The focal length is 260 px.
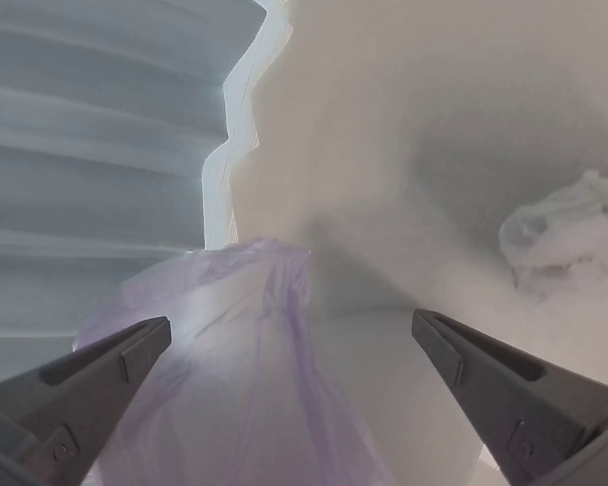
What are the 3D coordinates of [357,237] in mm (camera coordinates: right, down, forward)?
(55, -5, 268)

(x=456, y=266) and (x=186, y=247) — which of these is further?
(x=186, y=247)

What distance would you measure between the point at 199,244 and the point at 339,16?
44.4 cm

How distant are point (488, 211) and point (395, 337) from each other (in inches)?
5.49

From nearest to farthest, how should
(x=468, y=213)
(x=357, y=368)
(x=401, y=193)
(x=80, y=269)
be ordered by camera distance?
(x=468, y=213) < (x=401, y=193) < (x=357, y=368) < (x=80, y=269)

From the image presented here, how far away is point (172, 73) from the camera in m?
0.35

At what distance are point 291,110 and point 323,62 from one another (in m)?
0.08

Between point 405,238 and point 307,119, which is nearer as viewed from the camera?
point 405,238

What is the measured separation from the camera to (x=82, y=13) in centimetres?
20.2

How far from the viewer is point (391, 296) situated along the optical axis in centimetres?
24.3

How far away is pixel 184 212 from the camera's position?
463 millimetres

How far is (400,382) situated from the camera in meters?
0.24

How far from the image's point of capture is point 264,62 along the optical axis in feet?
1.20

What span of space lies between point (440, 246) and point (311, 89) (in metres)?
0.25

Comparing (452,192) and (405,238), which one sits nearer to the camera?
(452,192)

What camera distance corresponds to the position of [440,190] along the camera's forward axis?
0.20m

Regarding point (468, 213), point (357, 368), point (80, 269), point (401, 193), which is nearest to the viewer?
point (468, 213)

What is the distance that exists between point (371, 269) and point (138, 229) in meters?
0.38

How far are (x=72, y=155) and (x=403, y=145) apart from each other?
49.0 cm

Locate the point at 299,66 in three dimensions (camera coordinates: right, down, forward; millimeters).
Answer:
(-5, -248, 318)

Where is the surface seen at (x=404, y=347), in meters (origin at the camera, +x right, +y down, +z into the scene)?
(0.093, 0.099, 0.234)

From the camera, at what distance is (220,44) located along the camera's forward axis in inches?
13.67

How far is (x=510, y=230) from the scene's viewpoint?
0.12m
